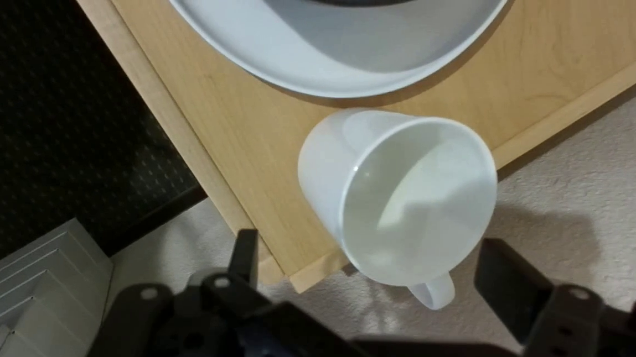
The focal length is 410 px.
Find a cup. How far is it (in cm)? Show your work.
Location: (326, 161)
Opposite edges: (302, 148), (483, 233)
Size in pixels = √((483 - 302)² + (233 - 148)²) = 200 px
Real size ≈ 12.3 cm
Depth = focal length × real size / size in pixels = 410 × 12.3 / 200 = 25.2 cm
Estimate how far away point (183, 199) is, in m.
1.01
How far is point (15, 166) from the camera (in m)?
0.88
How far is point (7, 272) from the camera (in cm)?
68.9
